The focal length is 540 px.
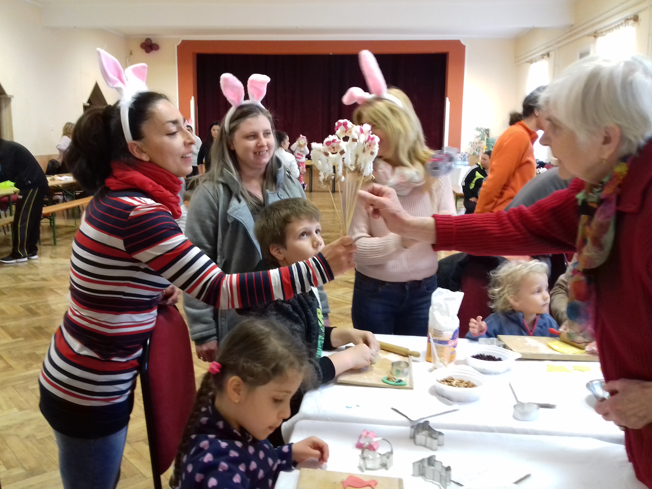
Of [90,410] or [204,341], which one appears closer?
[90,410]

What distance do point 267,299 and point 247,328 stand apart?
0.12 metres

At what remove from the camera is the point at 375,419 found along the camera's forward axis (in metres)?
1.33

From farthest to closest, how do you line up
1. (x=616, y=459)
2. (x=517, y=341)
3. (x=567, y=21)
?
(x=567, y=21), (x=517, y=341), (x=616, y=459)

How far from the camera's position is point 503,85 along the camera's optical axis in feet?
38.3

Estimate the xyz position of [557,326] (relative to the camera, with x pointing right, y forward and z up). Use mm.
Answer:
(977, 2283, -349)

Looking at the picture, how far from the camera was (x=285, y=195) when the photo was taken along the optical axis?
212cm

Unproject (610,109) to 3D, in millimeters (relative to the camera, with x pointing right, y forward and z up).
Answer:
(514, 979, 245)

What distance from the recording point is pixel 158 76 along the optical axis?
1168 cm

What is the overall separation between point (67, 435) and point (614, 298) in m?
1.29

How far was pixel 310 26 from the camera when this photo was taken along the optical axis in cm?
949

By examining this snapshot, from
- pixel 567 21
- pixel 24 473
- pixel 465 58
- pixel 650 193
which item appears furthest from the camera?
pixel 465 58

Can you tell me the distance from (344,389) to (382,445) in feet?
0.91

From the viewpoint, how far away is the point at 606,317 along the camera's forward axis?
1064 millimetres

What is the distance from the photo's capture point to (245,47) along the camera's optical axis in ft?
37.0

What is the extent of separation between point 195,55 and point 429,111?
5.73 meters

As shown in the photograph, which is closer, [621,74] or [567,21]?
[621,74]

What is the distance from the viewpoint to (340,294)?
16.4ft

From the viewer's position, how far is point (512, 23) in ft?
29.3

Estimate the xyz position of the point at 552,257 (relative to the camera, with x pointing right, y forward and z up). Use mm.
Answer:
(1111, 2649, -64)

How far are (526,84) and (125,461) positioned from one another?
1076cm

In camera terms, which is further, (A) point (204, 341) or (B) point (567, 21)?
(B) point (567, 21)

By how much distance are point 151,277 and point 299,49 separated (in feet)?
35.2
